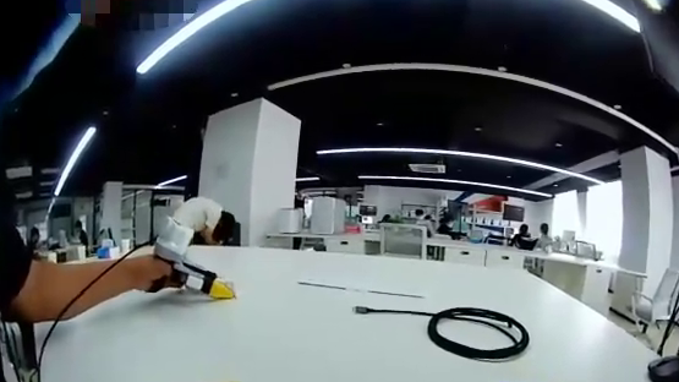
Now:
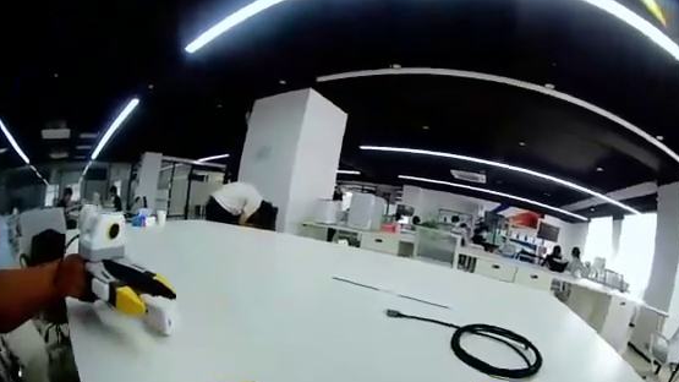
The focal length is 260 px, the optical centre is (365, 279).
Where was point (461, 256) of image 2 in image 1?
[429, 247]
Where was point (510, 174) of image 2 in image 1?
[470, 161]
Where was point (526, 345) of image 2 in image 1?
[509, 323]
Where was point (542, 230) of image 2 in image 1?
[507, 212]
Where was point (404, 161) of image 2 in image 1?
[362, 160]
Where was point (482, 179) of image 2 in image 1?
[442, 169]
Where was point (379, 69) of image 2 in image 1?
[330, 70]
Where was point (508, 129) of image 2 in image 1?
[463, 116]
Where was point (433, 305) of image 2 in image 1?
[405, 296]
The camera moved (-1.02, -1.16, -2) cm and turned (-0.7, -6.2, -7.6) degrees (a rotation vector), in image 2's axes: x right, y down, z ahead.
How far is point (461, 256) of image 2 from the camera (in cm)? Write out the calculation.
Same point in image 1: (429, 247)
Lens distortion: small
With the camera's turn undone = (429, 247) rotated by (0.7, 6.2, 7.6) degrees = (464, 254)
Shift in x = 464 − 461 = 3 px, too small to triangulate
Depth by eye ≈ 236.0 cm
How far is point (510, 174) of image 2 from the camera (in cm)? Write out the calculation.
Same point in image 1: (470, 161)
Lens distortion: too large to triangulate
Depth by eye ≈ 464.3 cm
